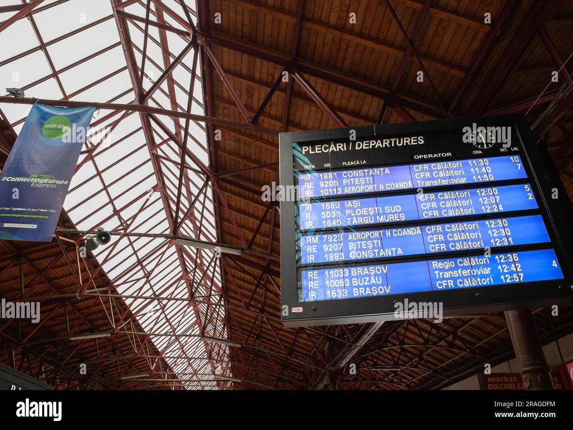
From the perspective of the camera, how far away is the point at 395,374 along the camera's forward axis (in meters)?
32.1

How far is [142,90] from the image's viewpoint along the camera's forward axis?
30.9 feet

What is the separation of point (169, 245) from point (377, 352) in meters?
17.7

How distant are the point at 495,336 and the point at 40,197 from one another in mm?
24502

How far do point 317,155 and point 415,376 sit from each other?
104 ft

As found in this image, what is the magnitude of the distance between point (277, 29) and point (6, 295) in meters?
20.9

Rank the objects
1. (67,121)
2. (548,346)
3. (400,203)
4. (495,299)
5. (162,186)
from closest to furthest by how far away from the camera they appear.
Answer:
(495,299), (400,203), (67,121), (162,186), (548,346)

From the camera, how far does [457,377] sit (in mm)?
28272

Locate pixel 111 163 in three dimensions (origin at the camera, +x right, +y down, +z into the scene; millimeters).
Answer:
(-7269, -2153, 15816)

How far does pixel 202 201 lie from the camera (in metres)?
18.1

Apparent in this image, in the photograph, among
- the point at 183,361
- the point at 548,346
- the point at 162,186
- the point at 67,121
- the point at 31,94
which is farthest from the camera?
the point at 183,361

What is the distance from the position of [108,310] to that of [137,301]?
2151 mm

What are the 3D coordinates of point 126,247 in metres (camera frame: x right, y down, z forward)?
(-8.75, 1.76, 20.91)

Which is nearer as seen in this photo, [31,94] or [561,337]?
[31,94]

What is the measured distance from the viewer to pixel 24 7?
29.4ft

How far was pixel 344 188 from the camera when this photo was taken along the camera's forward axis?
5.31 m

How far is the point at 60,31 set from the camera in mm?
11355

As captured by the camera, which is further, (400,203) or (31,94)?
(31,94)

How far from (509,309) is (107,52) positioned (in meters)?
13.3

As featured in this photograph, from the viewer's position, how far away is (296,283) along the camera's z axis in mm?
4528

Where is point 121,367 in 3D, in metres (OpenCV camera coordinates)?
(-16.03, 14.79, 36.97)

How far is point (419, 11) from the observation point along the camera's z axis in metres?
7.92

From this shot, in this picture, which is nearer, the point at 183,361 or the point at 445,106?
the point at 445,106
